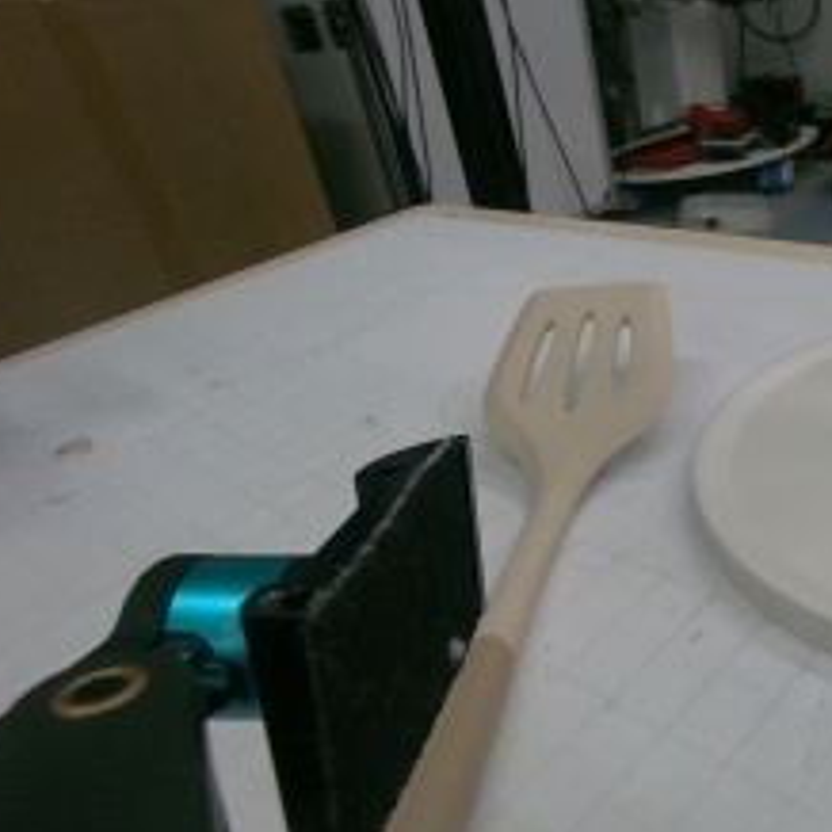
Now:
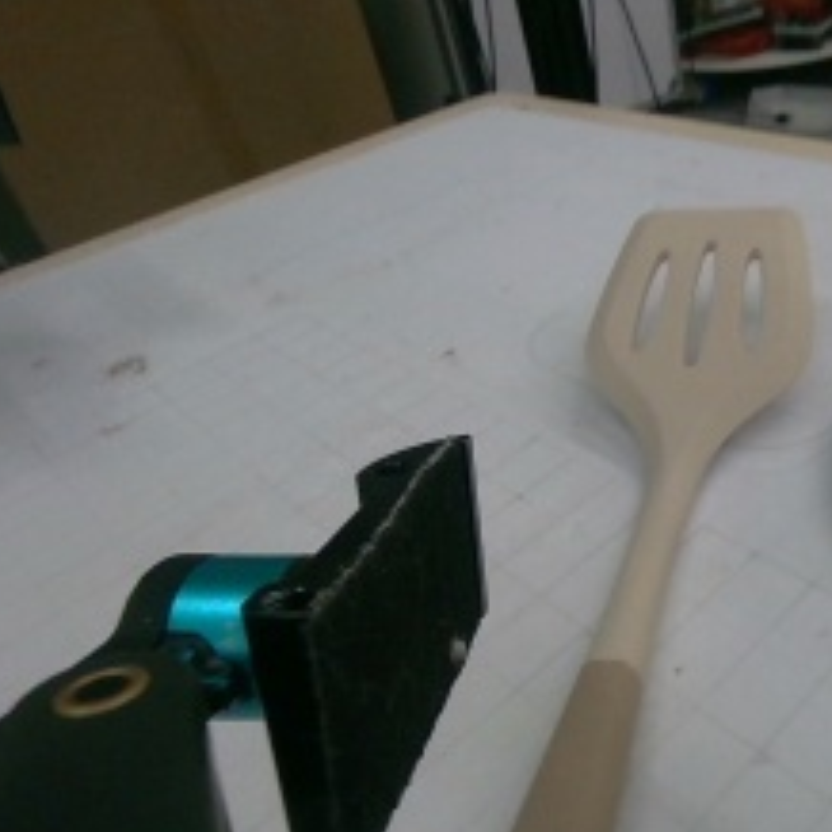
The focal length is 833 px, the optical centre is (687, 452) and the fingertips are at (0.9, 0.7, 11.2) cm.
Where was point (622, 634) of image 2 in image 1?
[503, 623]
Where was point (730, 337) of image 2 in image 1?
[603, 387]
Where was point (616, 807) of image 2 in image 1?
[486, 746]
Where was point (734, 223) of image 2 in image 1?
[609, 295]
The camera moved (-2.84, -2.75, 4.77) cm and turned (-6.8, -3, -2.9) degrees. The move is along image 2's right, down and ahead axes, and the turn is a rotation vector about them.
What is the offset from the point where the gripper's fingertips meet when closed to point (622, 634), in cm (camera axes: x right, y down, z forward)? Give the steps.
In image 1: (503, 623)
Lens distortion: small
With the camera's turn undone = (503, 623) rotated by (6.8, 3, 2.9) degrees = (545, 513)
Disparity in y = 513 - 634 = -121 px
Pixels from centre = 513 - 452 = 61 px
Depth = (focal length * move down - pixels from centre * move ahead) / disparity = (833 * (-2.75) - 61 * 4.77) / (-121) = (-2290.75 - 290.97) / (-121) = -2581.72 / (-121) = 21.3 cm
Right of the camera = (x - centre x) * depth / focal length = (622 - 687) * 21.3 / 833 = -1.7 cm
Down from the camera = (y - centre y) * depth / focal length = (634 - 452) * 21.3 / 833 = 4.7 cm
Offset = (right, down, depth) - fingertips = (-1.7, 4.7, 21.3) - (0.9, 0.7, 11.2) = (-2.6, 4.0, 10.1) cm
Between the fingers? no
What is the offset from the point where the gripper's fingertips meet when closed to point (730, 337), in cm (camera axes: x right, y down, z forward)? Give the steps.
In image 1: (603, 387)
Lens distortion: small
With the camera's turn undone = (603, 387) rotated by (6.8, 3, 2.9) degrees = (652, 283)
Disparity in x = 652 - 730 = -78 px
Pixels from centre = 652 - 687 = -35 px
Depth = (focal length * move right - pixels from centre * move ahead) / disparity = (833 * (-2.84) - (-35) * 4.77) / (-78) = (-2365.72 - (-166.95)) / (-78) = -2198.77 / (-78) = 28.2 cm
Right of the camera = (x - centre x) * depth / focal length = (730 - 687) * 28.2 / 833 = 1.5 cm
Down from the camera = (y - centre y) * depth / focal length = (337 - 452) * 28.2 / 833 = -3.9 cm
Offset = (right, down, depth) - fingertips = (1.5, -3.9, 28.2) - (0.9, 0.7, 11.2) = (0.6, -4.6, 17.0) cm
Between the fingers? no
